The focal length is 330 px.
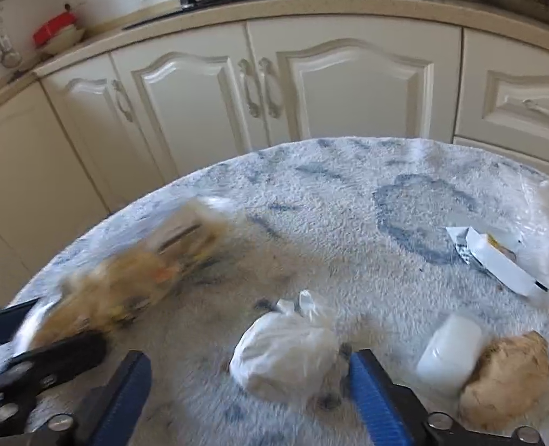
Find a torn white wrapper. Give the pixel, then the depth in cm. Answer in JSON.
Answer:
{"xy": [496, 260], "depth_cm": 13.3}

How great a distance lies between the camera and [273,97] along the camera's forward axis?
67.7 cm

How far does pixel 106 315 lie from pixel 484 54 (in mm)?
627

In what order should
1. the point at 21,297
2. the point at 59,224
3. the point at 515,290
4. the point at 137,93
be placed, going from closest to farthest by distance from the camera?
the point at 515,290, the point at 21,297, the point at 137,93, the point at 59,224

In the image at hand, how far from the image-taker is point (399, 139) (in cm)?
25.0

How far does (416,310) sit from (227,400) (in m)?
0.09

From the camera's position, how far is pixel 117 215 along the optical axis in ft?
0.77

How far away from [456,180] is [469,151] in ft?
0.15

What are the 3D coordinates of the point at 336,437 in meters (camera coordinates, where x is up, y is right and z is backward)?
(-0.081, 0.025, -0.107)

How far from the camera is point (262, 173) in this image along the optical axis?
0.782 feet

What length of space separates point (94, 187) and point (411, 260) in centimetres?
129.9

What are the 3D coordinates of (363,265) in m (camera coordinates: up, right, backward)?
(-0.021, 0.046, -0.166)

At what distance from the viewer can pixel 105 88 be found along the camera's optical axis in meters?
0.82

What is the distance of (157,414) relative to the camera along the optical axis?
121 millimetres

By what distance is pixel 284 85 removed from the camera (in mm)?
647

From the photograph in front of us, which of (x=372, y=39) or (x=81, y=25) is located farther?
(x=81, y=25)

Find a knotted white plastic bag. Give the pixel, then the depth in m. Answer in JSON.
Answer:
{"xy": [282, 354], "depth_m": 0.108}

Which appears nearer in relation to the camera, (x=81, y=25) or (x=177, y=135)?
(x=177, y=135)

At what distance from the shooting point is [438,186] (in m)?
0.20
